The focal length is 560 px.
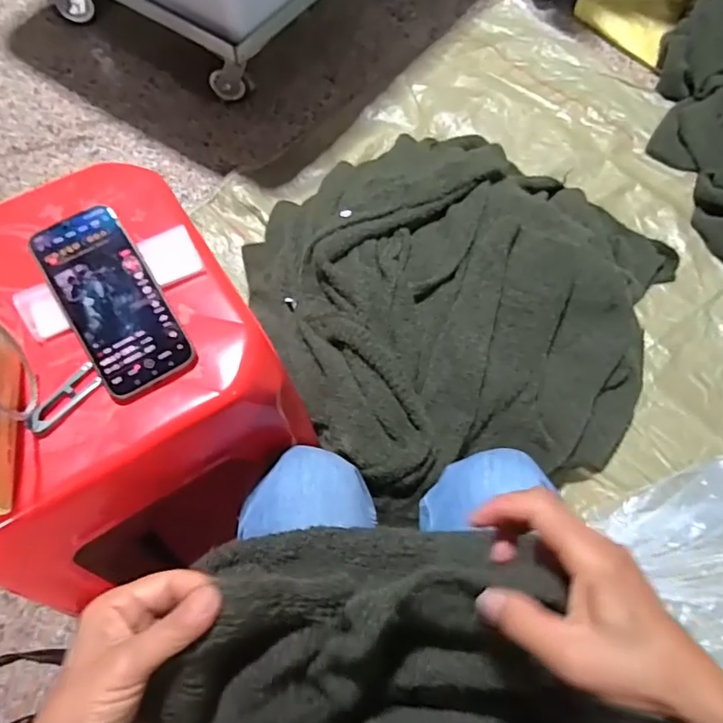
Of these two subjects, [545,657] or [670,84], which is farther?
[670,84]

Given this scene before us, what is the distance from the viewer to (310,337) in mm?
774

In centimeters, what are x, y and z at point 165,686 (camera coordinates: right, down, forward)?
(-10.9, 18.1, 31.1)

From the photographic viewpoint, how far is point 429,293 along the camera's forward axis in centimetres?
80.9

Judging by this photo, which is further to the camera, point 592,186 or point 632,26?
point 632,26

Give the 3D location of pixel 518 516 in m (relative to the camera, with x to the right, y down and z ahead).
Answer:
(0.090, 0.089, 0.321)

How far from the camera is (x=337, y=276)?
761mm

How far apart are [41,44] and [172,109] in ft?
1.22

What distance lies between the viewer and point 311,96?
1.25m

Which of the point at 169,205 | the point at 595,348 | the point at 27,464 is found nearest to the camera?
the point at 27,464

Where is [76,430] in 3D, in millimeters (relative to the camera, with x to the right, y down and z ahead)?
(-226, 55, 444)

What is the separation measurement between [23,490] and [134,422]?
0.301ft

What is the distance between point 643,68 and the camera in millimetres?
1289

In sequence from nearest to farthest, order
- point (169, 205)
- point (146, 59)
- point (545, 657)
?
point (545, 657) → point (169, 205) → point (146, 59)

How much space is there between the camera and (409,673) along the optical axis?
0.39 m

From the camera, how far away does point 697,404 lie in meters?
0.96

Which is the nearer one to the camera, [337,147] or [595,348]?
[595,348]

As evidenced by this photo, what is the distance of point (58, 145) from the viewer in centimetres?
117.0

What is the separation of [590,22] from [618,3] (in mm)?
67

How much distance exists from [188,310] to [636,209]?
983 mm

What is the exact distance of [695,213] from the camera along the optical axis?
1116 millimetres

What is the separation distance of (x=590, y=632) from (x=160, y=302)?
39.0 centimetres

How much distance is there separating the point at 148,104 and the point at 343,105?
1.406 feet
